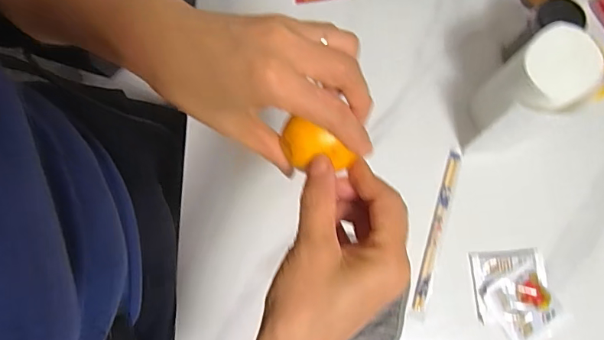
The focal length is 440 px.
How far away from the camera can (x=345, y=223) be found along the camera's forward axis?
0.288 m

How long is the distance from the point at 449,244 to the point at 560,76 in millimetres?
232

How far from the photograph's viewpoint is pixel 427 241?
0.538 m

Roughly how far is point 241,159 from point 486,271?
0.335m

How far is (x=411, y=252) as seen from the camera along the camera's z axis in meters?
0.534

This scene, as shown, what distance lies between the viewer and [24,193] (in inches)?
7.41

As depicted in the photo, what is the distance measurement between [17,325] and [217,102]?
0.131m

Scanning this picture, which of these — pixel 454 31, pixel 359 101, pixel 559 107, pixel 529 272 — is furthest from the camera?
pixel 454 31

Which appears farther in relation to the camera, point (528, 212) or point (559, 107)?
point (528, 212)

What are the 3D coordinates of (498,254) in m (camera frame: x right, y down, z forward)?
(0.242, 0.103, 0.543)

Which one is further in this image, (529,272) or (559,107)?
(529,272)

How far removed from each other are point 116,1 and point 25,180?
11.1 centimetres

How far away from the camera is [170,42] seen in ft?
0.782

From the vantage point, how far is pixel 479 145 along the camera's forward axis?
55.9 centimetres

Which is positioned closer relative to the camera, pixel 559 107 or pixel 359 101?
pixel 359 101

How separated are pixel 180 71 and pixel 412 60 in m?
0.426

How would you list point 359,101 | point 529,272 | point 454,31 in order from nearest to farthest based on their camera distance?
1. point 359,101
2. point 529,272
3. point 454,31

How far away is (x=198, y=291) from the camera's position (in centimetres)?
52.4

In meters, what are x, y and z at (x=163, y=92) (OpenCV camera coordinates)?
(-0.076, -0.043, 0.248)

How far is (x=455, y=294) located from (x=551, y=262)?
0.129m

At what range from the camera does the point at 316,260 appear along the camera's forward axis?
23.1 centimetres

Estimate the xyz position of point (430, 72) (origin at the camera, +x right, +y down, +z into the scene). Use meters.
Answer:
(0.175, -0.133, 0.593)

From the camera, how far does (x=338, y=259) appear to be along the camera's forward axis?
0.771 ft
